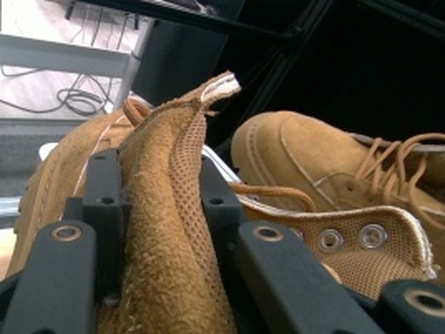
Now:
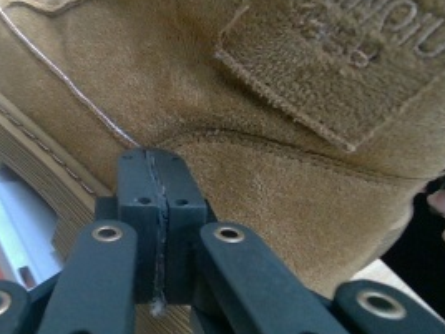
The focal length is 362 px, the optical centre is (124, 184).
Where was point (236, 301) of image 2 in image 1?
on the gripper
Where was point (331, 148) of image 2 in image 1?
moved
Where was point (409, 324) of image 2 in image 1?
on the gripper
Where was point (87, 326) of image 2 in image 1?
on the gripper
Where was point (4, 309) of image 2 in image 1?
on the gripper
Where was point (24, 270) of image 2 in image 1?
hidden
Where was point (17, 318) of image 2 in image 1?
on the gripper
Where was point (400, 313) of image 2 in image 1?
on the gripper
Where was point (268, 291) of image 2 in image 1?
on the gripper
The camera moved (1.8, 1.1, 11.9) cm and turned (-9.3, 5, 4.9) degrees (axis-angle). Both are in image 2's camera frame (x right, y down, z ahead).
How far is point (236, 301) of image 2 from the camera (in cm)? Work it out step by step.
In image 1: it moves with the camera, so can't triangulate
Depth by eye ≈ 6.0 cm
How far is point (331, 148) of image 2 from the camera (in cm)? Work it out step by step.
In image 1: it moved, so can't triangulate
Depth by eye ≈ 11.1 cm
